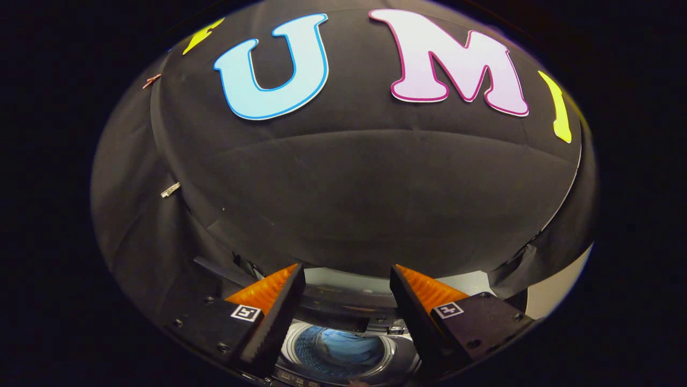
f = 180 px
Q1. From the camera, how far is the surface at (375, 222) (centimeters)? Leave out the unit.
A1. 49.5

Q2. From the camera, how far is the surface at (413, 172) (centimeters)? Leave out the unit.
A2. 37.4

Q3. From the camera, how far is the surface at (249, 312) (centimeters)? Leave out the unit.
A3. 6.3

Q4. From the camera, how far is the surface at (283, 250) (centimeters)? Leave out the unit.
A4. 71.3

